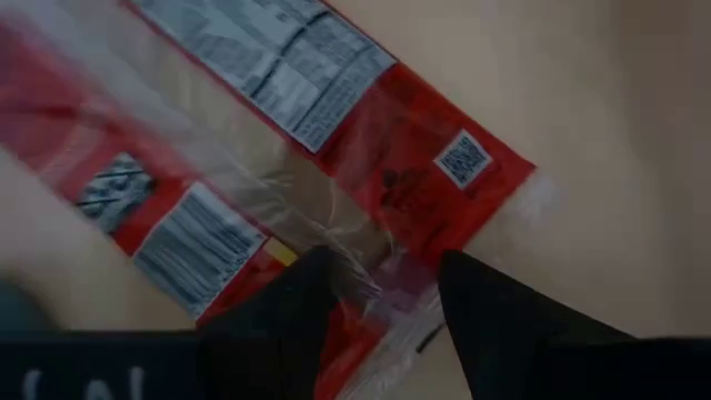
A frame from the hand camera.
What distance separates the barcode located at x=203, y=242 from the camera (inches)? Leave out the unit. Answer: 4.2
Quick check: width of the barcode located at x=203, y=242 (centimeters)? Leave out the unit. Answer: 2.8
